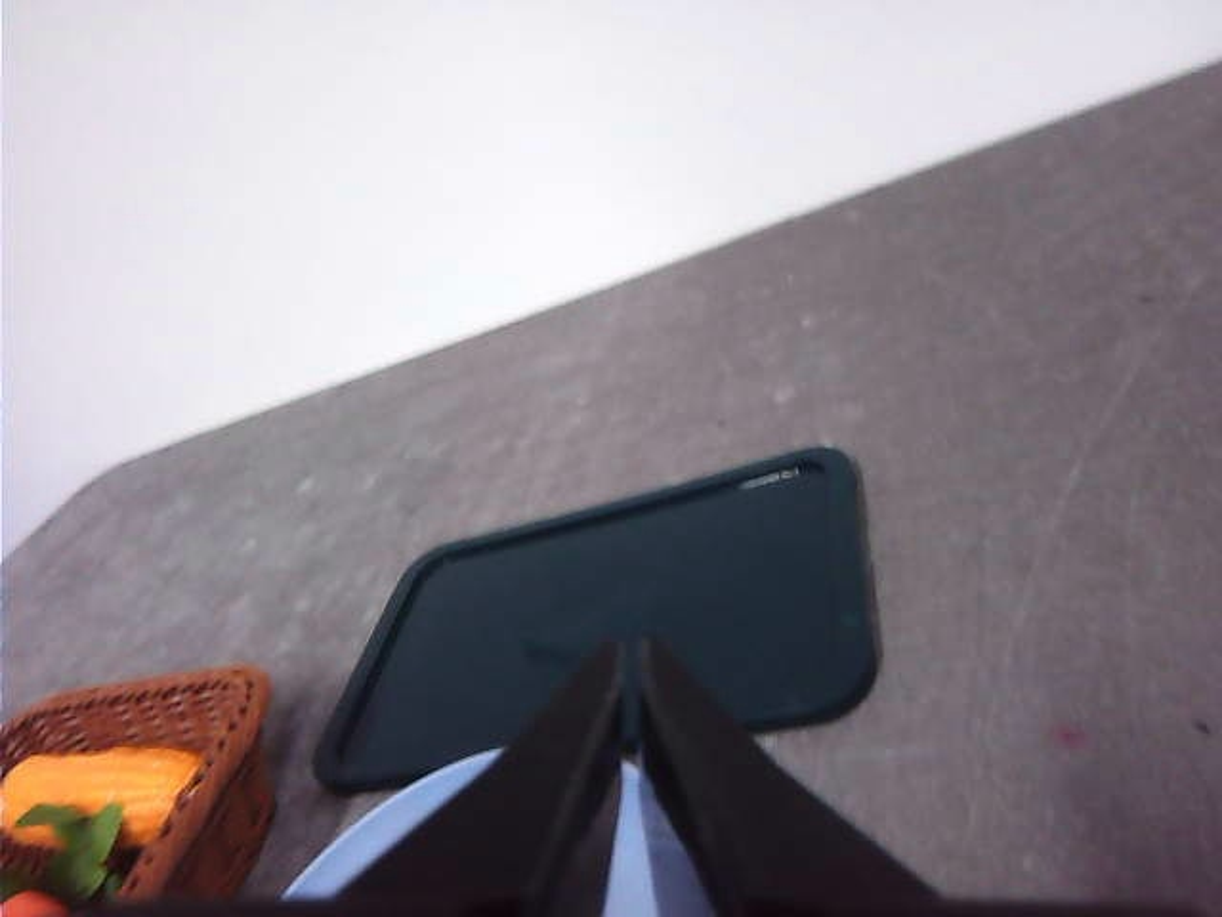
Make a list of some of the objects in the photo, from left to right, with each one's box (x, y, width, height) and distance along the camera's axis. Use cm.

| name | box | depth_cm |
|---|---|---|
| brown woven basket | [0, 667, 275, 233] | 35.5 |
| black tray | [315, 449, 561, 342] | 38.8 |

